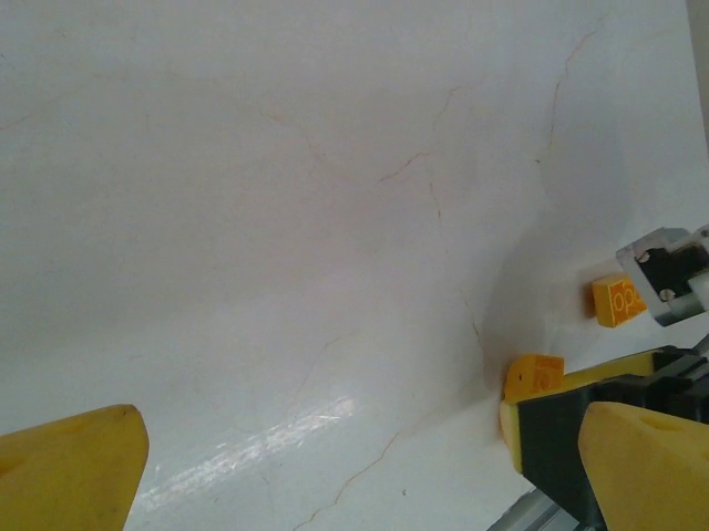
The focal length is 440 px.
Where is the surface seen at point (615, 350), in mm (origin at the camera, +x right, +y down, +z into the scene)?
(216, 71, 358)

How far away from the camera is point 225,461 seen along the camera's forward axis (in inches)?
7.03

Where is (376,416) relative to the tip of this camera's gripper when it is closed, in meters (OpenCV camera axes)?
(0.009, 0.042, 0.128)

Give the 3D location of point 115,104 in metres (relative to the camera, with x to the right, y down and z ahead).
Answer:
(-0.090, -0.061, 0.163)

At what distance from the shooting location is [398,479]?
0.745 feet

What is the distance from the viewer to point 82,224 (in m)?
0.155

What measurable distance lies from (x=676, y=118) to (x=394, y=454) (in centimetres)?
46.4

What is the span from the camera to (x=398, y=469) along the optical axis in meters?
0.227

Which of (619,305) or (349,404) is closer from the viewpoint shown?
(349,404)

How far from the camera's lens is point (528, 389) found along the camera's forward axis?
26.0 centimetres

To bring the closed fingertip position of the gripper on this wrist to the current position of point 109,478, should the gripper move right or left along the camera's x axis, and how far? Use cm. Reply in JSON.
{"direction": "left", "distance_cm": 4.8}

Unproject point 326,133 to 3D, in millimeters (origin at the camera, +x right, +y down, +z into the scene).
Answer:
(-14, -65, 213)

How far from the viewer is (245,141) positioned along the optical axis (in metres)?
0.190

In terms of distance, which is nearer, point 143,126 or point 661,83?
point 143,126

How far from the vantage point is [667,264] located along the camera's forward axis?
19.4cm

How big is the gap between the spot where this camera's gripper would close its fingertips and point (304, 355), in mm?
110

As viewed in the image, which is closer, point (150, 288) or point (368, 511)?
point (150, 288)

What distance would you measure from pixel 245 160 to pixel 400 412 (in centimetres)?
14.8

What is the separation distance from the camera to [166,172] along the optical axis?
0.563 ft

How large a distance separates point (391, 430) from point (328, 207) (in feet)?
0.392

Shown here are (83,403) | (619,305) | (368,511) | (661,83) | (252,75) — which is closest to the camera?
(83,403)

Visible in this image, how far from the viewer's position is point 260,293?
0.625ft

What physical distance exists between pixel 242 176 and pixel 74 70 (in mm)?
70

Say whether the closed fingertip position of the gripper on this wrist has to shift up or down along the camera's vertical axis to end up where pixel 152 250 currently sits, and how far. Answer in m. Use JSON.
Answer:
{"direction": "up", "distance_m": 0.040}

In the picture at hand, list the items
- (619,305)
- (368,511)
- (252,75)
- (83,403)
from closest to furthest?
(83,403) → (252,75) → (368,511) → (619,305)

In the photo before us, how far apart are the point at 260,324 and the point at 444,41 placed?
0.202 meters

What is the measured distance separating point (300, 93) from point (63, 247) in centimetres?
12.1
